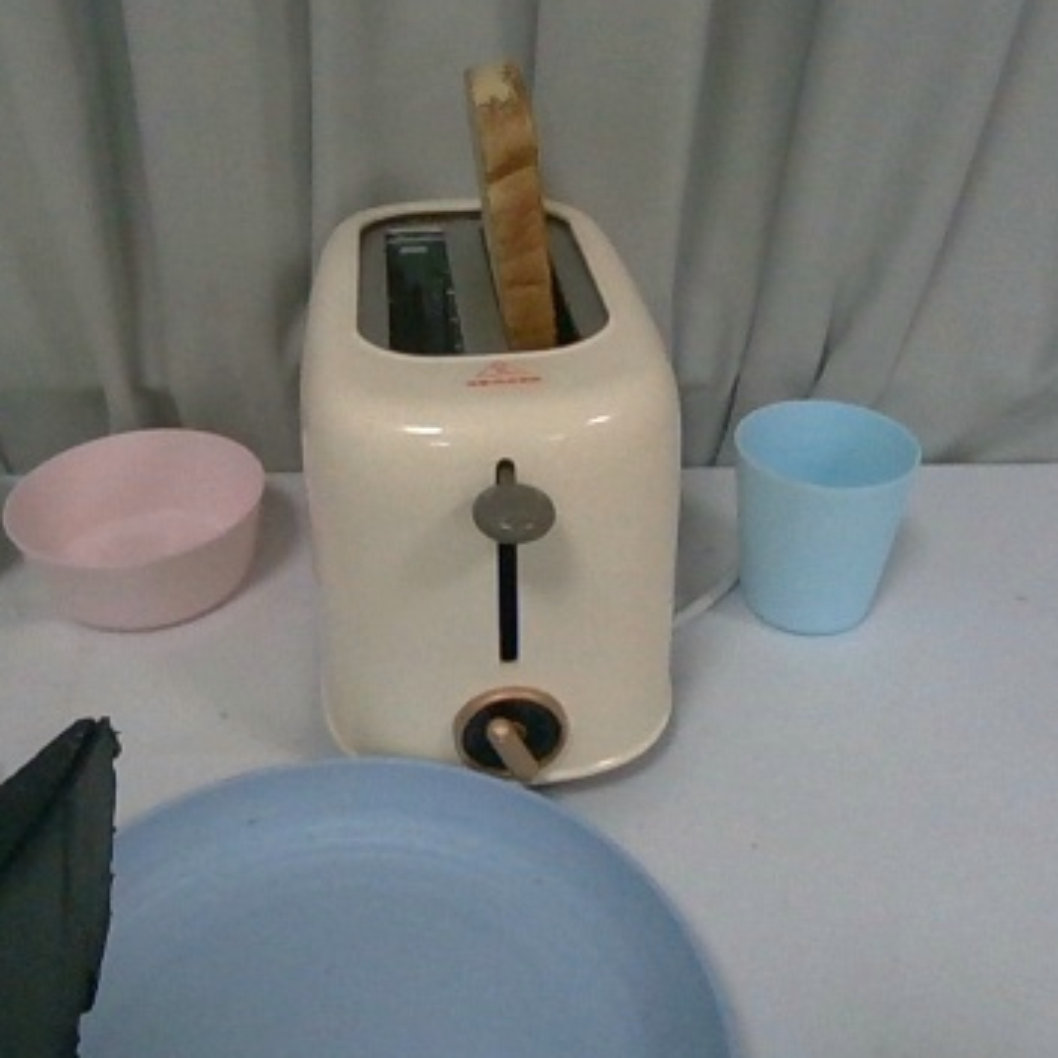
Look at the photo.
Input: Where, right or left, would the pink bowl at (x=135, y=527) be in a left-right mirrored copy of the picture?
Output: Right
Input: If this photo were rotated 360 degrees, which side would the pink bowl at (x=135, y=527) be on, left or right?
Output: Left
